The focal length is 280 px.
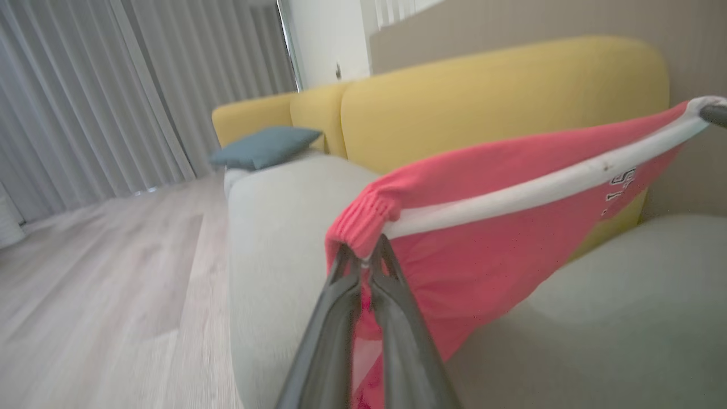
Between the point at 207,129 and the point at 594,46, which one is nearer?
the point at 594,46

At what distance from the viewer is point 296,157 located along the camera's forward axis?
1519 millimetres

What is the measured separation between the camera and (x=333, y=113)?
144.3cm

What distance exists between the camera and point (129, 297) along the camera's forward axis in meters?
1.157

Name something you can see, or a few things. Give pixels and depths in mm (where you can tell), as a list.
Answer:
- red garment (488, 238)
- grey sofa seat (273, 216): 760 mm

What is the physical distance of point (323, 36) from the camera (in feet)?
6.760

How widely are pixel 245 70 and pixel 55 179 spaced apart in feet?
7.183

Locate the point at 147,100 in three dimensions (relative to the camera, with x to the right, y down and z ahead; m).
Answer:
(-2.168, -1.167, 2.710)

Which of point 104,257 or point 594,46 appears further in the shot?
point 104,257

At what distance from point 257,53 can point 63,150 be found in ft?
7.070

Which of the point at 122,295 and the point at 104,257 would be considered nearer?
the point at 122,295

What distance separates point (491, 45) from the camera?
865 millimetres

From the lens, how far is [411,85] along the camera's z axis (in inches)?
32.66

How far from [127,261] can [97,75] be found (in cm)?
222.8

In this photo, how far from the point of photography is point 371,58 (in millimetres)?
1556

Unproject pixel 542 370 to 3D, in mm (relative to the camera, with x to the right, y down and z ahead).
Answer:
(175, 151, 265)

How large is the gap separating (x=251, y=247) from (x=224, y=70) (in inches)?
120.05

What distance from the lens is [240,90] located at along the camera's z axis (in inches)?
119.32
